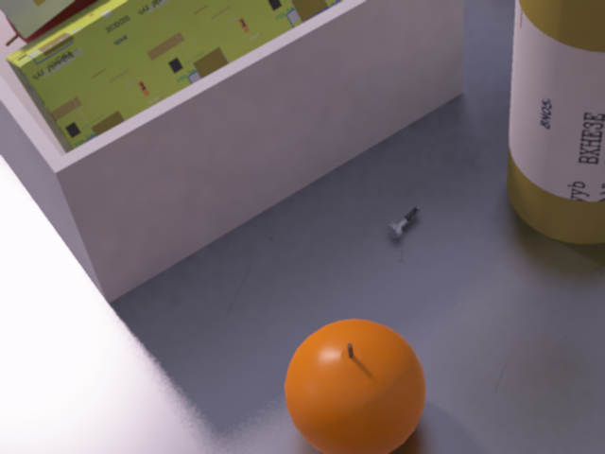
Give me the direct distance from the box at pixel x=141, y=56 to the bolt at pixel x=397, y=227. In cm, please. about 17.5 centimeters
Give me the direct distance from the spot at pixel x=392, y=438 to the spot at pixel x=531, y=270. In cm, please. about 15.1 centimeters
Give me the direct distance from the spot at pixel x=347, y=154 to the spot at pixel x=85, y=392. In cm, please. about 21.4 centimeters
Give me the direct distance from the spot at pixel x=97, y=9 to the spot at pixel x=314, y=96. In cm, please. about 13.3 centimeters
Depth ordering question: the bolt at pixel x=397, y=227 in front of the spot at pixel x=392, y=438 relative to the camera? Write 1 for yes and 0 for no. 0
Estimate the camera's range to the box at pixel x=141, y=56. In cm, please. about 70.2 centimeters
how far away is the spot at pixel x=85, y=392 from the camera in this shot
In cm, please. about 69.8 centimeters
